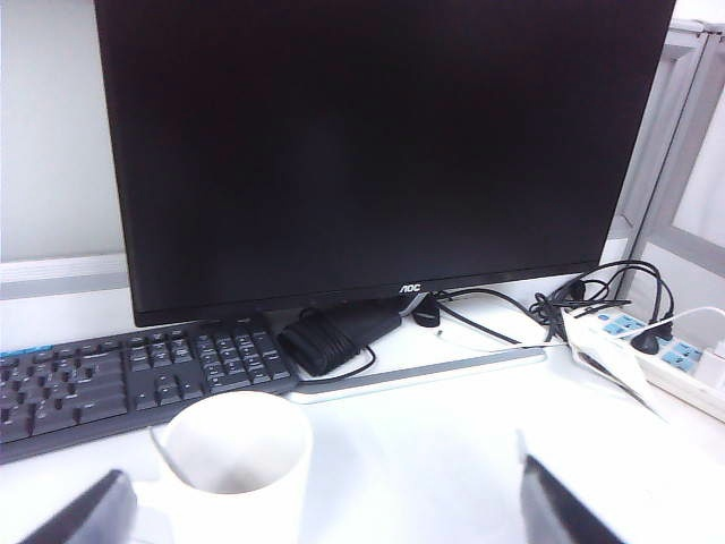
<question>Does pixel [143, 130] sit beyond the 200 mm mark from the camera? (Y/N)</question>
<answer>Y</answer>
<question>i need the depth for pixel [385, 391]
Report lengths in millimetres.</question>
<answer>541 mm</answer>
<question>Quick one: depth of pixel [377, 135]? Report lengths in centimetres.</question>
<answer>46.2 cm</answer>
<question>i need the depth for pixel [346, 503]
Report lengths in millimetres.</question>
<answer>412 mm</answer>
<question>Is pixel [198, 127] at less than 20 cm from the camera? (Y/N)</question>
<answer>N</answer>
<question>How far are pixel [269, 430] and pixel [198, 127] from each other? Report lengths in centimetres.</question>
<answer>23.7 cm</answer>
